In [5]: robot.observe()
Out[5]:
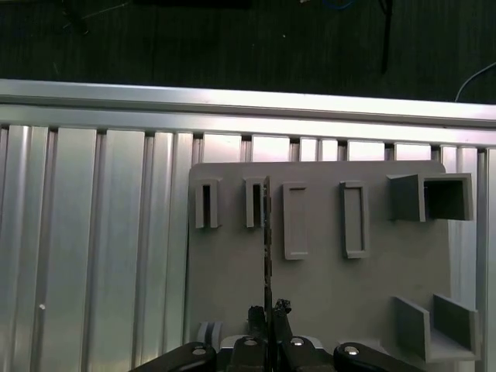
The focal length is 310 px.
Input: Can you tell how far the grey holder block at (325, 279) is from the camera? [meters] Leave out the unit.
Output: 0.241
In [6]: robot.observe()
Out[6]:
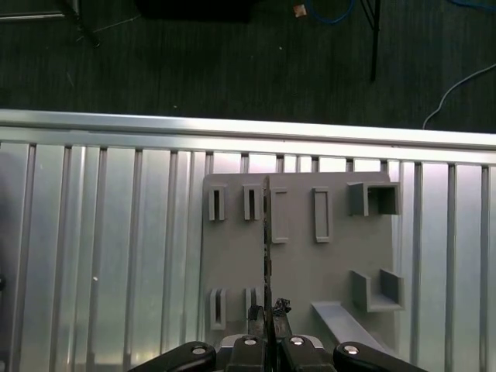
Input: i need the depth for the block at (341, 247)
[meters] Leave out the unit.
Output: 0.335
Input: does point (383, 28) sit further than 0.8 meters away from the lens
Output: Yes.
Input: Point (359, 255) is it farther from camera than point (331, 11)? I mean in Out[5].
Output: No.
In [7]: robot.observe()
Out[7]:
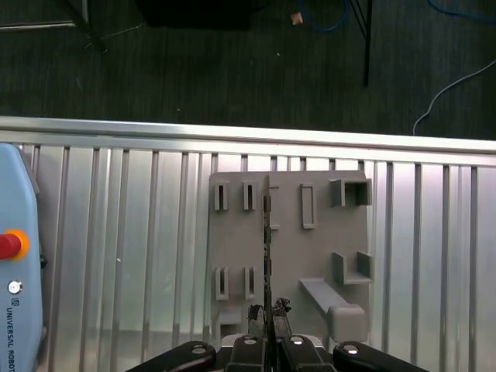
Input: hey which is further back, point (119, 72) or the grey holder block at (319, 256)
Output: point (119, 72)
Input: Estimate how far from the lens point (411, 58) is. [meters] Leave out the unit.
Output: 1.278
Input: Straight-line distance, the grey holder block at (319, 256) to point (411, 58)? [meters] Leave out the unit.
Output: 1.241
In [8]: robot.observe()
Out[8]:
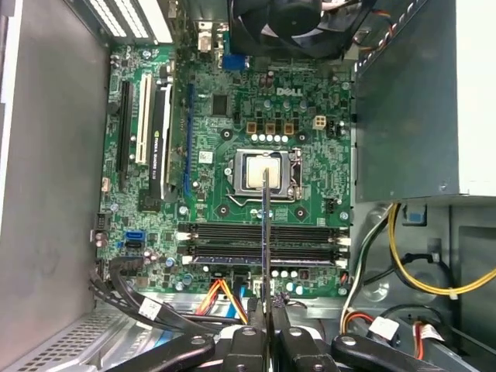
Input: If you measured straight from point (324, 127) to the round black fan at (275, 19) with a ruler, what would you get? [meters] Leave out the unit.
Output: 0.124
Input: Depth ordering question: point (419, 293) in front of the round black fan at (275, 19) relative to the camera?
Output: No.
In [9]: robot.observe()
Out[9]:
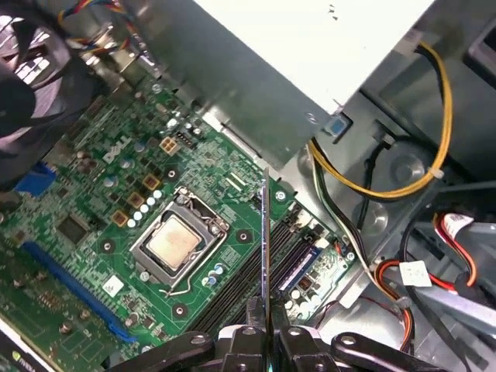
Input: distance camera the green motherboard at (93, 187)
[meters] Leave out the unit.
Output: 0.241
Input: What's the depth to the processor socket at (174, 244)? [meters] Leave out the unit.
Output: 0.233
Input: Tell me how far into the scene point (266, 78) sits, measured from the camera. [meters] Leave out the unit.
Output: 0.119
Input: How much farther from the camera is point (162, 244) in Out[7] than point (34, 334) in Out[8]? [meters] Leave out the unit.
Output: 0.192
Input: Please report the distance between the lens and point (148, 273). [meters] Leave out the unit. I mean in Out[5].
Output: 0.245
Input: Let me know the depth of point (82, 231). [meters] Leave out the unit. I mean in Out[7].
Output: 0.401
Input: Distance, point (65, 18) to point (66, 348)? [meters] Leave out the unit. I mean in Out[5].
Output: 1.212
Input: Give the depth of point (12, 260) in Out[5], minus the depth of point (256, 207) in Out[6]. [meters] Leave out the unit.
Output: -0.072
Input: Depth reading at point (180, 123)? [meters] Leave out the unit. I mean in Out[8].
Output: 0.258
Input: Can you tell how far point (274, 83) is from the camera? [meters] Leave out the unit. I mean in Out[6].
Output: 1.168
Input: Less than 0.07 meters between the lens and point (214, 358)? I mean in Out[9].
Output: No.
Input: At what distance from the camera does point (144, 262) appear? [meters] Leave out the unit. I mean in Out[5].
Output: 0.245
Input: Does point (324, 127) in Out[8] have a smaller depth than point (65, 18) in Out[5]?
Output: Yes.
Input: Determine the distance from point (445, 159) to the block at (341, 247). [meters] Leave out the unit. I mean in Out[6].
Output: 0.160
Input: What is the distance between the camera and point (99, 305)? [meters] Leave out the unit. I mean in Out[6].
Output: 0.333
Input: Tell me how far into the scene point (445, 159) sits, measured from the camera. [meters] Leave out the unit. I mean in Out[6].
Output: 0.351
